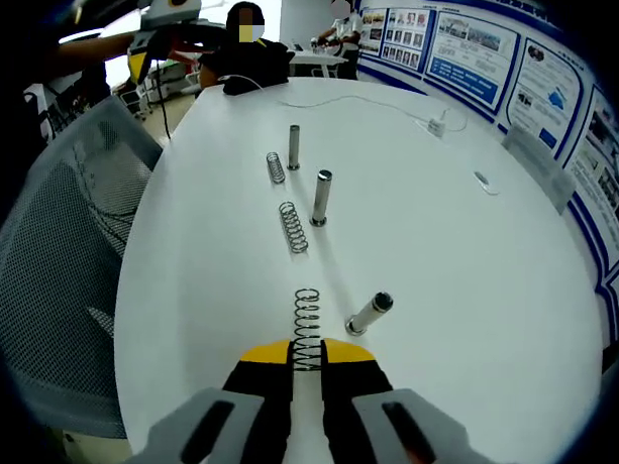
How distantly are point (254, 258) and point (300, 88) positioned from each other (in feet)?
1.969

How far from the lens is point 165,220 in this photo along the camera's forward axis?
0.201m

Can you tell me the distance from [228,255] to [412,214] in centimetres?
20.6

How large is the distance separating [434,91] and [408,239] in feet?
9.608

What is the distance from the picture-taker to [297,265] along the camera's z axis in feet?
0.594

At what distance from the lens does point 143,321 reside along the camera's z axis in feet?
0.432

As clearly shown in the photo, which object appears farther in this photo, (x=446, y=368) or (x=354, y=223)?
(x=354, y=223)

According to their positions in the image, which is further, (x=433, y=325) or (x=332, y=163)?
(x=332, y=163)

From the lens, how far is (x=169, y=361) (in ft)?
0.380

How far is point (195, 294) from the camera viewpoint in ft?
0.509

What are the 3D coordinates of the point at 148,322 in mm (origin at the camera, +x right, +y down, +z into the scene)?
(-138, 76, 132)

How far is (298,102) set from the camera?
45.3 centimetres

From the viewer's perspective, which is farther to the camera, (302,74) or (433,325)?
(302,74)

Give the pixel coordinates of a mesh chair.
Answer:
[64, 234]

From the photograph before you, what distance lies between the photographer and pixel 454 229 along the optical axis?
22.6 cm

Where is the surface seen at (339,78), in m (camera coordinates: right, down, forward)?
(0.361, -1.847, 2.046)

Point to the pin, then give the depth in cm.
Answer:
[371,314], 11.2 cm

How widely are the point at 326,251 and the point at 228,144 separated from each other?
24.1 cm

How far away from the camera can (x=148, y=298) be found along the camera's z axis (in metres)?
0.145
